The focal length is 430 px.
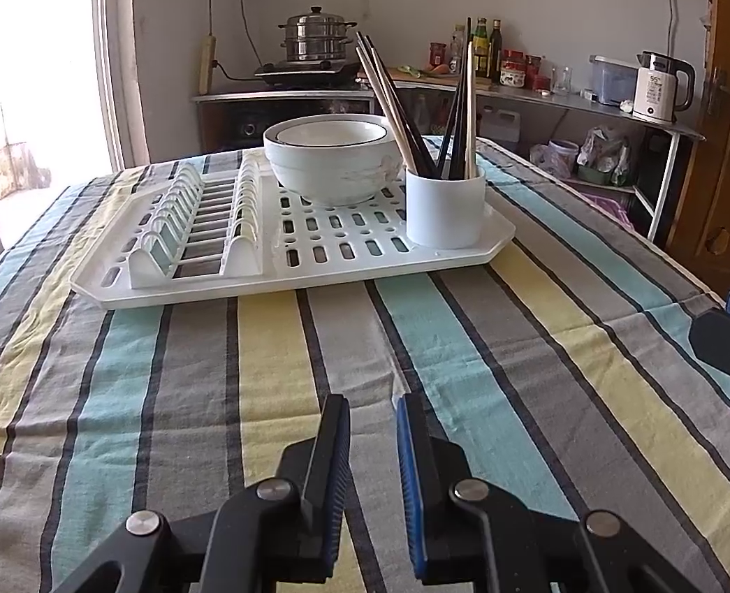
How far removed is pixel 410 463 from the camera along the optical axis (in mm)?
90

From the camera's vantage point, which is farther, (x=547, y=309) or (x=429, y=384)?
(x=547, y=309)

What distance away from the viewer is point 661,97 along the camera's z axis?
1025 millimetres

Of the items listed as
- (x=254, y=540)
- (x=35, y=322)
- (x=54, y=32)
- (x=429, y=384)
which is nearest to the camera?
(x=254, y=540)

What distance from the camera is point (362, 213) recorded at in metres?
0.43

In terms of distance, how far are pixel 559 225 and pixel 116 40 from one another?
1463mm

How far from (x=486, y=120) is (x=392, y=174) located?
1325 millimetres

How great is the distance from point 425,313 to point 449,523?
23.0 centimetres

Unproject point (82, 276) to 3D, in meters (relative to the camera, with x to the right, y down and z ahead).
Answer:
(-0.245, -0.017, 0.313)

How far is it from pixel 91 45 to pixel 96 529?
1.56m

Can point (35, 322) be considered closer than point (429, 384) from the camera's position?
No

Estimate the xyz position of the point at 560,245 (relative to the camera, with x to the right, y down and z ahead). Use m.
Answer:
(0.192, -0.050, 0.390)

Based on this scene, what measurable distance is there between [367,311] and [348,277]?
0.03 meters

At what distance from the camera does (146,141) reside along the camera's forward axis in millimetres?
1291

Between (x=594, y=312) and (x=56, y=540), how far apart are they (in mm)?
381

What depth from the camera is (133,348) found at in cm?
26.5

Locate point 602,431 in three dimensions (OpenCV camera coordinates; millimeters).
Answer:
(134, 77, 208)

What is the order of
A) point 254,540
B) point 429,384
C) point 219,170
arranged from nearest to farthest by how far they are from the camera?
1. point 254,540
2. point 429,384
3. point 219,170

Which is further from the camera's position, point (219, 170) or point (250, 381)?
point (219, 170)

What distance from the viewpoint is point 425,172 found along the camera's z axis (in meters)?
0.36

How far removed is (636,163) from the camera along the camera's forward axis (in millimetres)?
1454

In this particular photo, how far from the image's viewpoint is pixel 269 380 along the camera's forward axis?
246mm

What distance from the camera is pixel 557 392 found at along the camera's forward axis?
235 mm
